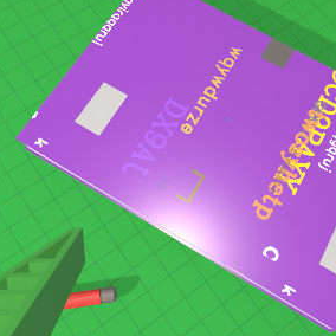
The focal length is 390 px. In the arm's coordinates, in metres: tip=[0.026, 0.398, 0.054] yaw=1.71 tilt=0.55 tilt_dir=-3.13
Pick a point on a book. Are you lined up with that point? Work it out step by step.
Book: pixel (232, 145)
Going straight down, the gripper lands at: (188, 264)
Error right in the picture ≈ 0.028 m
Error up in the picture ≈ 0.068 m
Picture right, in the arm's axes = (cos(yaw), sin(yaw)) = (cos(1.71), sin(1.71)) = (-0.139, 0.990)
Picture up, in the arm's axes = (-sin(yaw), cos(yaw)) = (-0.990, -0.139)
Move = error right × picture right + error up × picture up = 0.028 × (-0.139, 0.990) + 0.068 × (-0.990, -0.139) = (-0.071, 0.018) m
Target = tip + move = (0.026, 0.398) + (-0.071, 0.018) = (-0.045, 0.416) m
Distance to move = √((-0.071)² + 0.018²) = 0.073 m
Lined up (within 0.02 m)? 0.073 ≥ 0.02, so no
